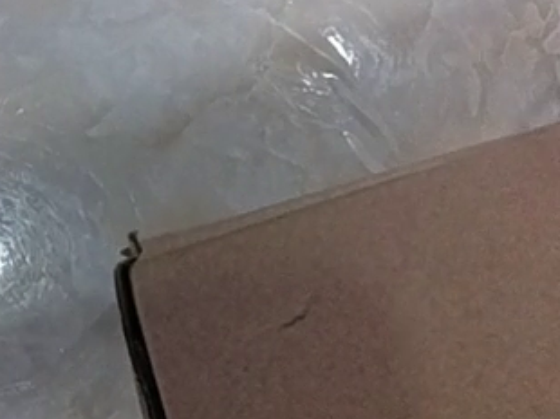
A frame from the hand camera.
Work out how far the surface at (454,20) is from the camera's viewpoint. That's 25.0 cm.
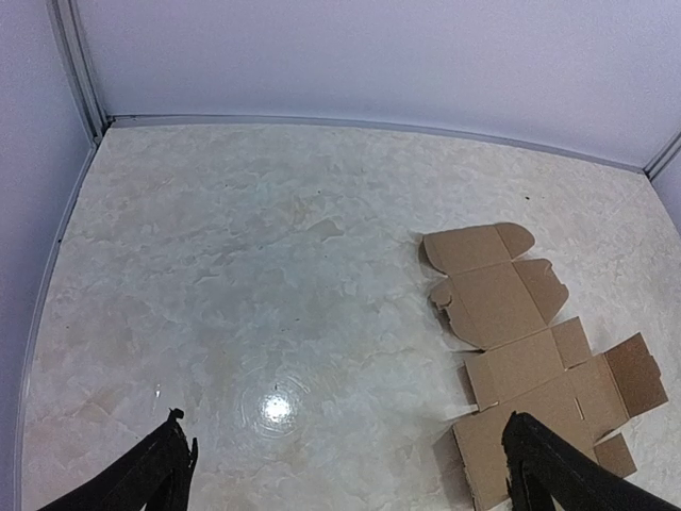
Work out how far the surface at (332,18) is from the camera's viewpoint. That's 42.7 cm.
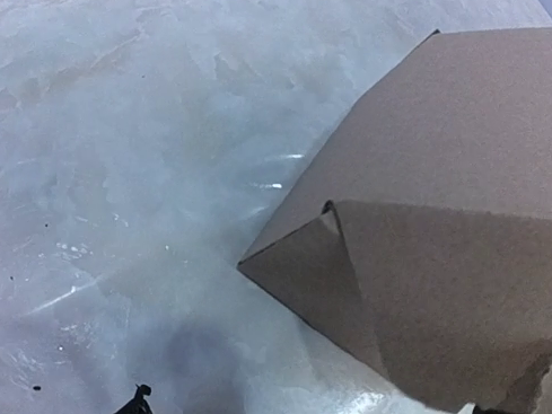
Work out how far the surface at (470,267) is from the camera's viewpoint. That's 7.0 cm.
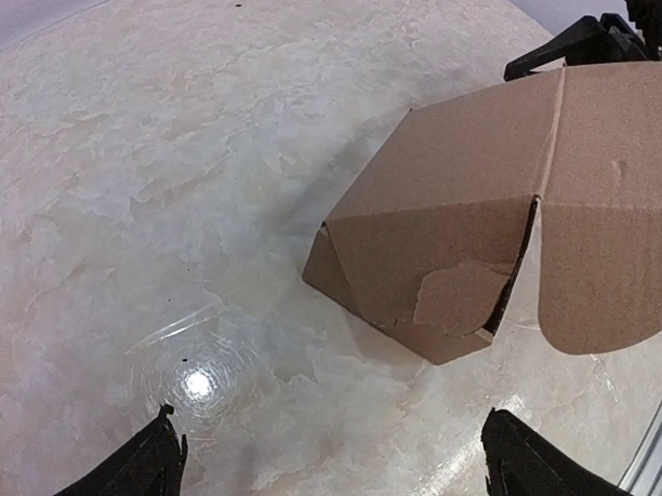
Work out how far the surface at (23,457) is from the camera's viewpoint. That's 15.0 cm.
